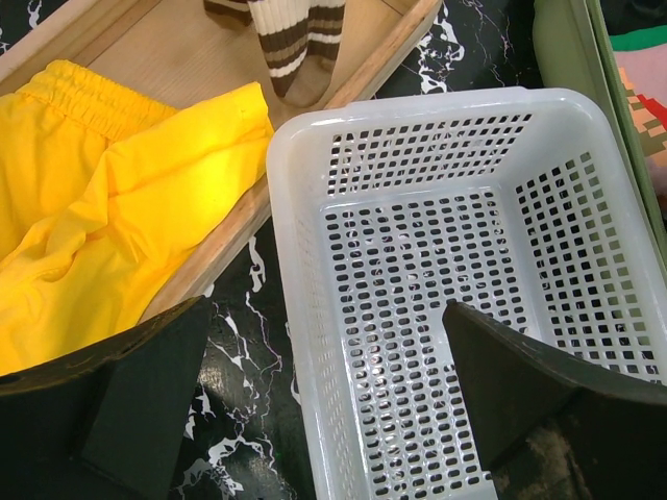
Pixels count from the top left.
Query: With x growing to the right, is centre_x minus the white basket at pixel (490, 200)'s x less than zero?
Result: Yes.
Query: Which side of the frame should the arm head for if it wants to avoid the green cloth at pixel (642, 39): right or left?
Result: Left.
Query: If a crop mistakenly cut the part of the white basket at pixel (490, 200) out of the photo, which half was kept, left or right?
Result: Left.
